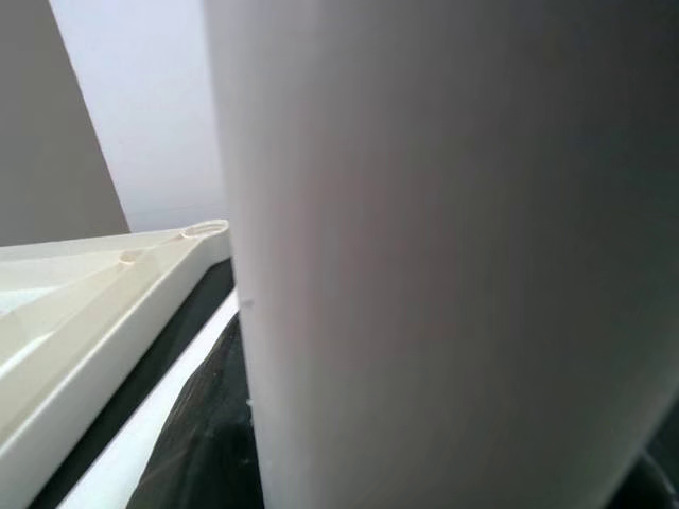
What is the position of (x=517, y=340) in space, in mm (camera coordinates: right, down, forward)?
(24, 12, 58)

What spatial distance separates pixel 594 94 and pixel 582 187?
0.010 metres

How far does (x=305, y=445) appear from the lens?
0.221 feet

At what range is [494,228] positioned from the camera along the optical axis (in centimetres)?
5.3

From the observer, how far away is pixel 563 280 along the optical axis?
0.055m

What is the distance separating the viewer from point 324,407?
6.3cm

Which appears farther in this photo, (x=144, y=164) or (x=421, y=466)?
(x=144, y=164)

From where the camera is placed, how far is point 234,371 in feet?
0.238

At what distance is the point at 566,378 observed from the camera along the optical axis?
61 mm

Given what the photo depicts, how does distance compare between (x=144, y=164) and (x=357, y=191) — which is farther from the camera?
(x=144, y=164)

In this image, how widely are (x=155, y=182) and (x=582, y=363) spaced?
21.91 inches

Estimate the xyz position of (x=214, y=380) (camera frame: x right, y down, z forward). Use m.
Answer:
(-0.021, 0.022, 0.072)

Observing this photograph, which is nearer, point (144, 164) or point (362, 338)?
point (362, 338)

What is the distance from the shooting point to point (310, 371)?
61mm

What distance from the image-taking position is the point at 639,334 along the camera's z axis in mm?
61

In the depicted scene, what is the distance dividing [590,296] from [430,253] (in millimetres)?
22

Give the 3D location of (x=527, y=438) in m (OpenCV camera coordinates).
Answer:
(0.028, 0.028, 0.064)

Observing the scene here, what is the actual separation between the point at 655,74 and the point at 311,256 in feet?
0.147

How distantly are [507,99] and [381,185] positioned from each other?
17 millimetres

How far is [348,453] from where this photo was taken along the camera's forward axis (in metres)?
0.065

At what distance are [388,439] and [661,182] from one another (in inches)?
1.97
